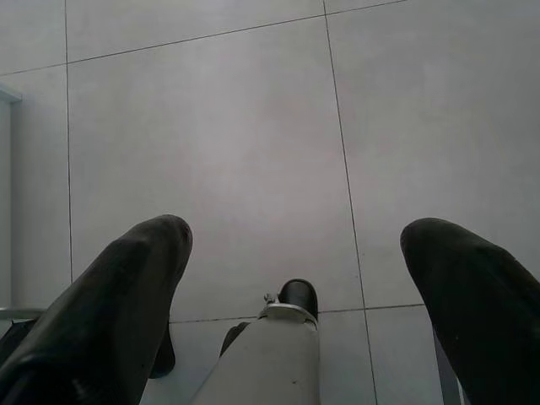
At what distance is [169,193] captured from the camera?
67.8 centimetres

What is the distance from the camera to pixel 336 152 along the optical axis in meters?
0.638

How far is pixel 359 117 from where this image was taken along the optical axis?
0.636 meters

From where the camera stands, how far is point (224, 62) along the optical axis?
682 mm

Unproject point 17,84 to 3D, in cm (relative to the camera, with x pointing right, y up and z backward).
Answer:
(-55.8, 25.0, -75.0)

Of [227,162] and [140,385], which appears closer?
[140,385]

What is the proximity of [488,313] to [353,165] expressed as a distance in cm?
58.0

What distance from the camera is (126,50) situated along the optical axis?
2.344 feet

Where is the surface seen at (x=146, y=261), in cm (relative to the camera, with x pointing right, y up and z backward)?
(-2.7, -1.3, -7.3)

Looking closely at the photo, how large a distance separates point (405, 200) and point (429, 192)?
43 millimetres

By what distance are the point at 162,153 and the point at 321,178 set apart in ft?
1.053

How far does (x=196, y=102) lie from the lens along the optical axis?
0.684m

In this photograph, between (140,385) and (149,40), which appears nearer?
(140,385)

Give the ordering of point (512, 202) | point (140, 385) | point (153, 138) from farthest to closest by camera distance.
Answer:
point (153, 138), point (512, 202), point (140, 385)

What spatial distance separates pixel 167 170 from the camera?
68.3cm

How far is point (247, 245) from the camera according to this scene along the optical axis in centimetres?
65.1

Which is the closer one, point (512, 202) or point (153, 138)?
point (512, 202)

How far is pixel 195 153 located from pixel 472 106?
520mm

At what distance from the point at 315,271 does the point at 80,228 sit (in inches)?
19.35

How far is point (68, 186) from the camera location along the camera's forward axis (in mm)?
716

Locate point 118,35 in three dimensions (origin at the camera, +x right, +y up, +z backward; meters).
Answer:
(-0.321, 0.345, -0.719)

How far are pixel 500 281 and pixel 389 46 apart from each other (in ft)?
2.199

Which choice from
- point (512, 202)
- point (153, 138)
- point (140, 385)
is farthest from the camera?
point (153, 138)
